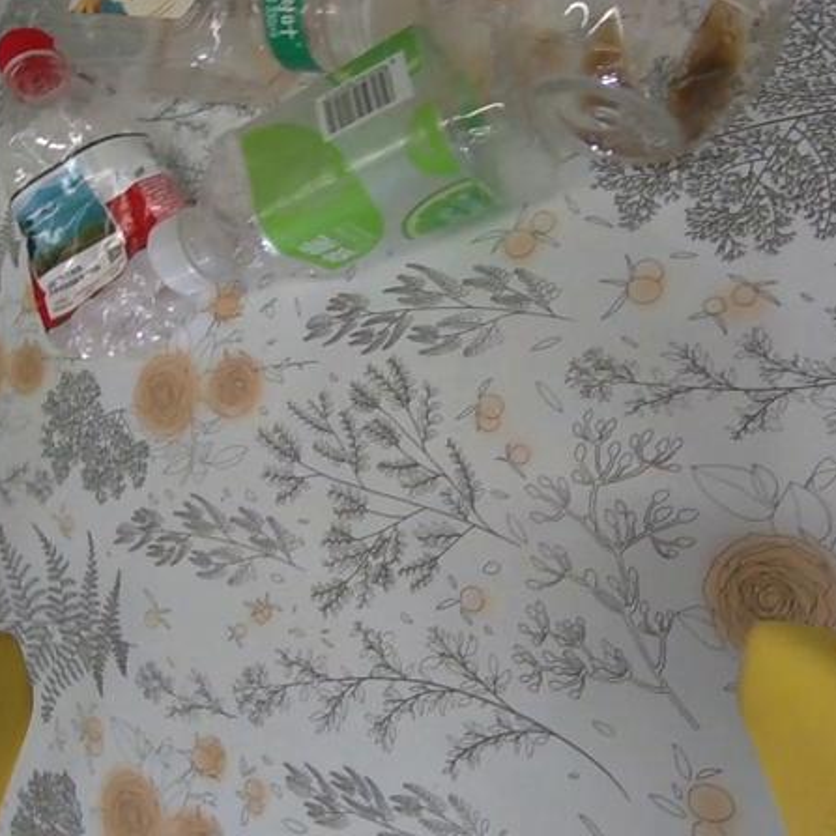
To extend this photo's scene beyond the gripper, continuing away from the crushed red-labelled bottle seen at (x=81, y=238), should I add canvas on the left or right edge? right
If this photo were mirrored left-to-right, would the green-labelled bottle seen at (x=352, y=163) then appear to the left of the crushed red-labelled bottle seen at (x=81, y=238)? yes
